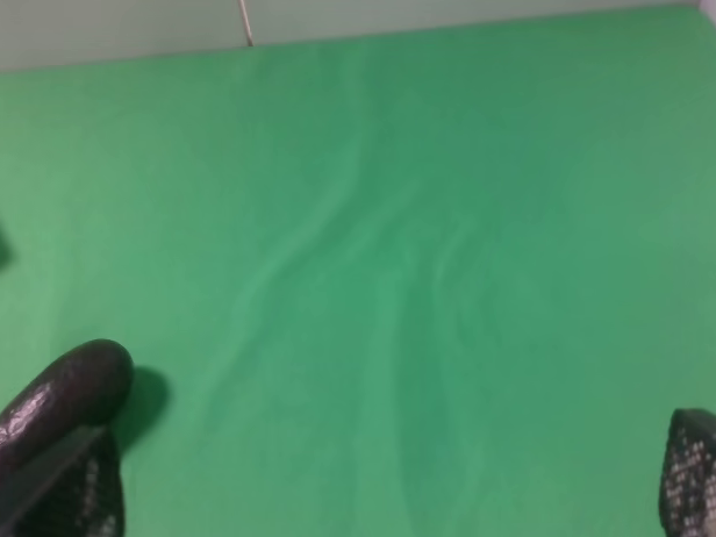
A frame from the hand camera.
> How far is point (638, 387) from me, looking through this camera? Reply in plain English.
The distance between the lens and point (638, 387) is 0.398m.
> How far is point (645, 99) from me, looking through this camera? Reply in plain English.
The distance between the lens and point (645, 99) is 0.570m.
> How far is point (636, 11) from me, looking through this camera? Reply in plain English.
The distance between the lens and point (636, 11) is 0.654m.
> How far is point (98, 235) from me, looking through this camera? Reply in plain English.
The distance between the lens and point (98, 235) is 0.495m.
